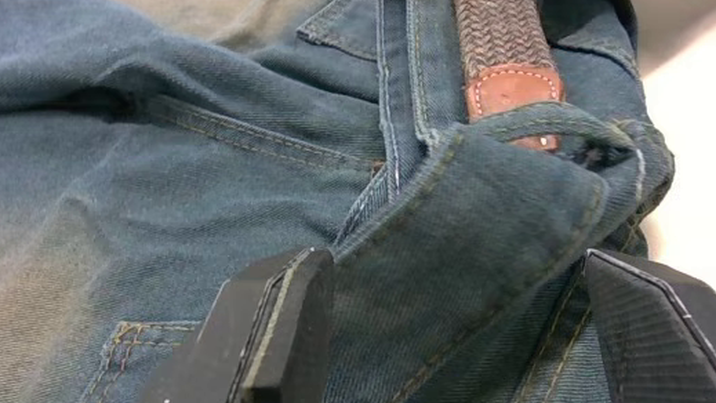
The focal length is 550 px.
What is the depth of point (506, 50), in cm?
20.4
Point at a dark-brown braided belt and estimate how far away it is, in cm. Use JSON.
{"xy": [498, 25], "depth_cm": 21.2}
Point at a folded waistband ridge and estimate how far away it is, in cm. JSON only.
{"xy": [478, 231], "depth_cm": 13.3}
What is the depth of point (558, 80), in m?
0.196
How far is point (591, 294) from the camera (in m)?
0.097
